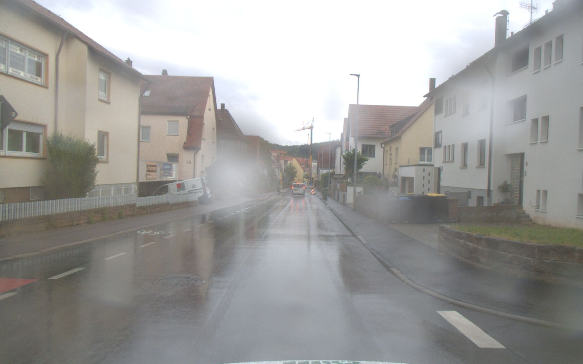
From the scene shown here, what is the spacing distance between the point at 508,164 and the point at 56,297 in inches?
818

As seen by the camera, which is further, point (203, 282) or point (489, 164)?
point (489, 164)

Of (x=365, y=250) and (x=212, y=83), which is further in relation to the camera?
(x=212, y=83)

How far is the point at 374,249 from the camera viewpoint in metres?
12.0

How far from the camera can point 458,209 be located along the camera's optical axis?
18780mm

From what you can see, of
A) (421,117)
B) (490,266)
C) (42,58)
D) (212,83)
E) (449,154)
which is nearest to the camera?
(490,266)

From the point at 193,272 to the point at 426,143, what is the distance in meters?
35.2

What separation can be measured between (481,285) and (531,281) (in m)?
0.78

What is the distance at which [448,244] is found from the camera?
35.1ft

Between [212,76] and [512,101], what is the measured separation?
1209 inches

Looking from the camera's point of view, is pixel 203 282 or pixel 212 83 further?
pixel 212 83

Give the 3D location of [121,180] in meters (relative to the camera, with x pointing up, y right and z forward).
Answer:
(-0.05, -9.34, 26.26)

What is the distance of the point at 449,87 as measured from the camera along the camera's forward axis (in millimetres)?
29670

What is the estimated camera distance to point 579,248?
6.80 metres

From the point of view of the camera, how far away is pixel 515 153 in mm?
21830

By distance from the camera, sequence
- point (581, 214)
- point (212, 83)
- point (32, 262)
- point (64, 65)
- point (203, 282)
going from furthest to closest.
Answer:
point (212, 83) → point (64, 65) → point (581, 214) → point (32, 262) → point (203, 282)

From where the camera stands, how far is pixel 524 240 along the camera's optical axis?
25.0 ft

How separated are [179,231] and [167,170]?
33.4 ft

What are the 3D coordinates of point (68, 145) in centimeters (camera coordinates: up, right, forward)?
(129, -928, 1993)

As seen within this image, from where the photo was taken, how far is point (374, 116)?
56996 millimetres

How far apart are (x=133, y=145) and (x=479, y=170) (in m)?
18.6

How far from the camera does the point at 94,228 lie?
14.2 m

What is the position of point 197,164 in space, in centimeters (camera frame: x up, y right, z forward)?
(119, -854, 4226)
